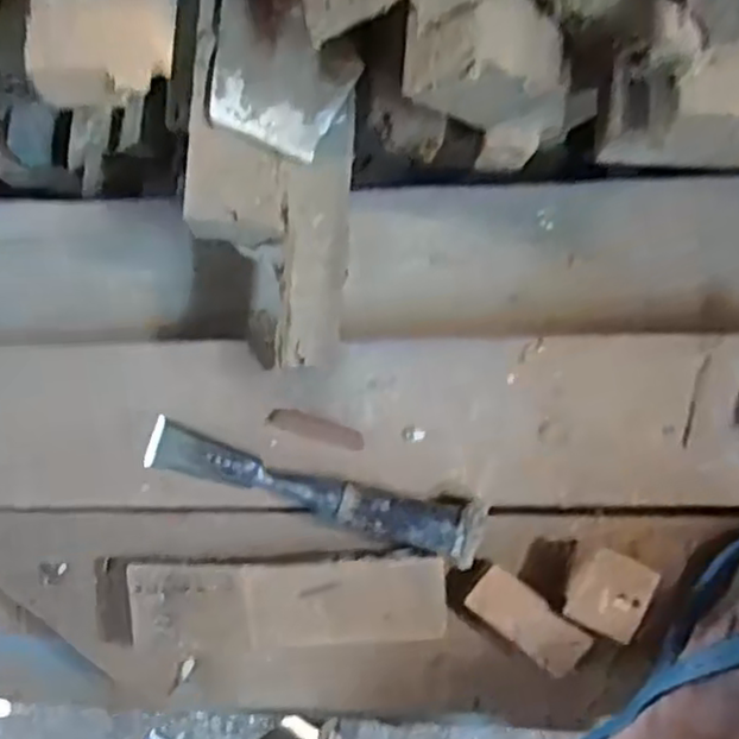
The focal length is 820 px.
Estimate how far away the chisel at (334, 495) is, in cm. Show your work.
Edges: (150, 436), (481, 539)
Actual size ≈ 24.0 cm
Size in pixels = sqrt((481 - 150)^2 + (539 - 436)^2) = 347 px
Distance = focal length * actual size / size in pixels = 820 * 24.0 / 347 = 56.7 cm
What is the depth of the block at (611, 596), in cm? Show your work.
Edges: (569, 574), (648, 609)
Actual size ≈ 6.0 cm
Size in pixels = sqrt((648 - 569)^2 + (609 - 574)^2) = 86 px
Distance = focal length * actual size / size in pixels = 820 * 6.0 / 86 = 57.2 cm
